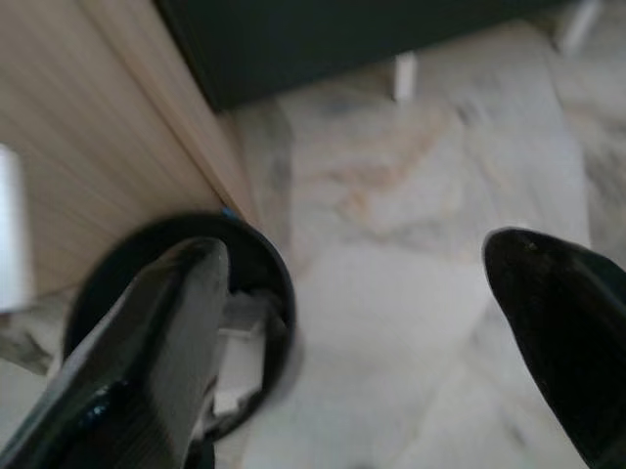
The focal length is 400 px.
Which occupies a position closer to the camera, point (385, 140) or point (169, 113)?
point (169, 113)

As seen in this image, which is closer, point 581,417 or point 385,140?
point 581,417

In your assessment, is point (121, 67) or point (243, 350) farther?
point (243, 350)

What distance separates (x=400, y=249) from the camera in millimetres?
797

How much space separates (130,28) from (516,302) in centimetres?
42.7

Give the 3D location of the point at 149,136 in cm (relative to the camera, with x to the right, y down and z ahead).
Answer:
(-18.9, -10.9, 46.6)

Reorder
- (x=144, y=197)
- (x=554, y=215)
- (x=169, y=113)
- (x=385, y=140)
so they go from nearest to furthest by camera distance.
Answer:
(x=169, y=113)
(x=144, y=197)
(x=554, y=215)
(x=385, y=140)

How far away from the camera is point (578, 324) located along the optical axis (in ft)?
0.221

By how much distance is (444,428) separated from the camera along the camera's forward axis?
2.148 feet

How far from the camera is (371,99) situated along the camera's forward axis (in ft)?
3.084

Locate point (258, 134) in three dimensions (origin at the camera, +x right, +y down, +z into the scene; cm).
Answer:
(-12.5, -22.7, 95.3)

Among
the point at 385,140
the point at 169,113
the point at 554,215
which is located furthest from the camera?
the point at 385,140

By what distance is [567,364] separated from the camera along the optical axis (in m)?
0.072

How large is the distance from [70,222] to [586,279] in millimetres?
645

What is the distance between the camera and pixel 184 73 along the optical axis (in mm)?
538

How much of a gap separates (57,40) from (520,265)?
39.6 cm

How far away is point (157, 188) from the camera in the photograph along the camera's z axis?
56.2cm

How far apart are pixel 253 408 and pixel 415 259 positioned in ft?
1.462

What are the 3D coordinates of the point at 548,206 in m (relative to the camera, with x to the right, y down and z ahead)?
(0.479, -0.044, 0.794)

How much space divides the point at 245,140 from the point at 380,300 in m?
0.493

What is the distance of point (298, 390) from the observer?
70.6cm

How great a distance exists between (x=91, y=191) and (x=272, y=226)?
39.2cm

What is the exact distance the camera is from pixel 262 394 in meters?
0.490
